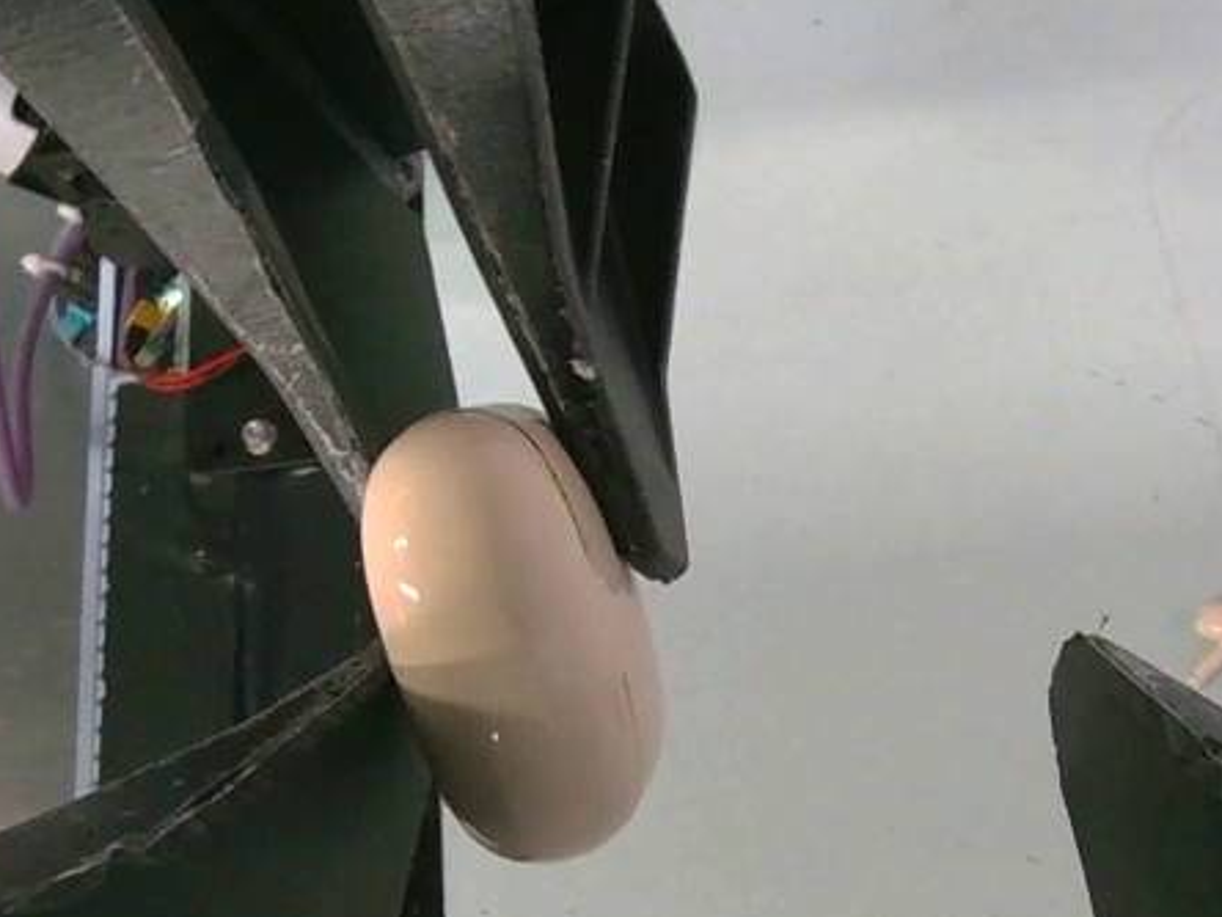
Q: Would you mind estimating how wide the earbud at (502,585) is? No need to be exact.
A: Roughly 29 millimeters.
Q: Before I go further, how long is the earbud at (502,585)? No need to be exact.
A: Roughly 52 millimeters.
